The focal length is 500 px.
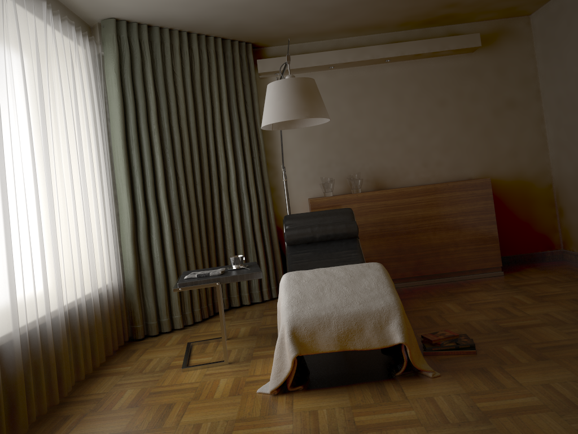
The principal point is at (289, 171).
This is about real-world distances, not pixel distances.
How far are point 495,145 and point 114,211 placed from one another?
366 centimetres

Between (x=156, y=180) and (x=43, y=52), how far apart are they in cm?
138

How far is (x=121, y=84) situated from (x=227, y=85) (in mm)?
1096

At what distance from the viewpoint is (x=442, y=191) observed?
457 cm

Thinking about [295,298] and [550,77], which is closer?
[295,298]

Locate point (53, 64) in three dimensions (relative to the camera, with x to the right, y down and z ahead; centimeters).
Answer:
(-144, -66, 305)

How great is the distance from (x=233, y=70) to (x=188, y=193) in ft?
4.15

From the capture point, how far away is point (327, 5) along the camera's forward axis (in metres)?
4.12

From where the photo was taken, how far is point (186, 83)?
430 centimetres

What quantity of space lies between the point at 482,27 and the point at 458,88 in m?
0.67

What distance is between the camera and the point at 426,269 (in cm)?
455

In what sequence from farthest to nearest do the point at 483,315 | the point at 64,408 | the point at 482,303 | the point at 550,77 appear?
the point at 550,77
the point at 482,303
the point at 483,315
the point at 64,408

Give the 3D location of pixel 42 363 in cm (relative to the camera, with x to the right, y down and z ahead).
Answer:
(-123, 95, 249)

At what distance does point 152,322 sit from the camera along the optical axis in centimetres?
381

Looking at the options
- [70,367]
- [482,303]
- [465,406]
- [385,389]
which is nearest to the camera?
[465,406]

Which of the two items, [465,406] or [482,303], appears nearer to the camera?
[465,406]

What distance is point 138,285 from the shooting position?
3.80 m

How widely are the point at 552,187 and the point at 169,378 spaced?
4.08m

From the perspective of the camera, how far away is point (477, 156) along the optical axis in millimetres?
5017

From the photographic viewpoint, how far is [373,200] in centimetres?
457

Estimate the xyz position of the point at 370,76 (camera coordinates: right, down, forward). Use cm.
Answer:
(83, -97, 506)

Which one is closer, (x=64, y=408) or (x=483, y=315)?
(x=64, y=408)

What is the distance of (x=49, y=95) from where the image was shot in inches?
115
